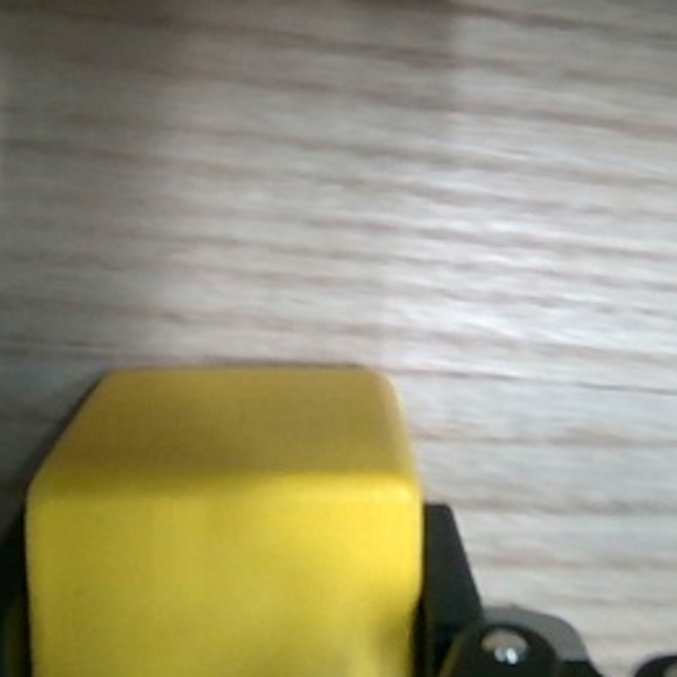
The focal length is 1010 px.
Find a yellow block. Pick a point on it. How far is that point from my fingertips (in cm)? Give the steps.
Where the fingertips would meet: pixel (244, 558), depth ≈ 16.4 cm
Yellow block: pixel (220, 514), depth ≈ 12.4 cm
Forward = object depth - fingertip depth = 12.4 - 16.4 = -4.0 cm
Right of the fingertips ≈ 0.0 cm
Down from the fingertips ≈ -2.0 cm
Distance = sqrt(forward^2 + right^2 + down^2) = sqrt((-4.0)^2 + 0.0^2 + (-2.0)^2) = 4.5 cm
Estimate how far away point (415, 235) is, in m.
0.18
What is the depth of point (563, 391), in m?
0.19
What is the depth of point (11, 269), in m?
0.17
